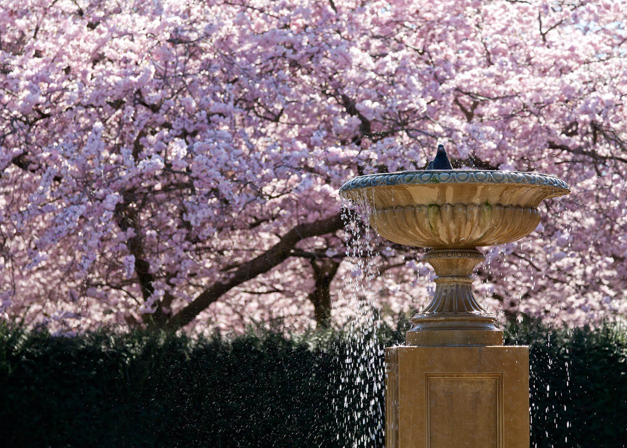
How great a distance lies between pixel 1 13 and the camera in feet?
64.8

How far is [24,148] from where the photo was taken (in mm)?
18687

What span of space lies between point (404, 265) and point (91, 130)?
4.97 metres

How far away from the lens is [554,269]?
2050 cm

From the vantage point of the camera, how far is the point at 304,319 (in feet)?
76.5

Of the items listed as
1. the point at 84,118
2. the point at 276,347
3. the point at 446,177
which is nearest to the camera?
the point at 446,177

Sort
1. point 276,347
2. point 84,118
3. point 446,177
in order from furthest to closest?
point 84,118
point 276,347
point 446,177

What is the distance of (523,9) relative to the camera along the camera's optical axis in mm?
23234

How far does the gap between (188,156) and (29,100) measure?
1918mm

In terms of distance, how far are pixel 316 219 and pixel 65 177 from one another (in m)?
3.62

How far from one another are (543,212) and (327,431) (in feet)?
25.9

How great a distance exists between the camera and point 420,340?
375 inches

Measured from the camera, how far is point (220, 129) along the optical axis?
1939 cm

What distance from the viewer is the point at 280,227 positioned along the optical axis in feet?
67.7

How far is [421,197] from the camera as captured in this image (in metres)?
9.33

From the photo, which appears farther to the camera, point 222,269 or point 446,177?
point 222,269

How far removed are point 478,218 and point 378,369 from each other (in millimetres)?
4585

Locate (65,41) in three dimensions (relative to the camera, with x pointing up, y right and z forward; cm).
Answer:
(216, -294, 1928)

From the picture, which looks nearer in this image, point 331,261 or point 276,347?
point 276,347

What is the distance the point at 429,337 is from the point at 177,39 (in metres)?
10.6

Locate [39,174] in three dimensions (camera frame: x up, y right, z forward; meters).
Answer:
(0.57, -3.20, 18.97)

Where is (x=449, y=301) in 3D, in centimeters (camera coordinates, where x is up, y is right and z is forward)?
(-46, 81, 975)

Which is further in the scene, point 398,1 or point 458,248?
point 398,1
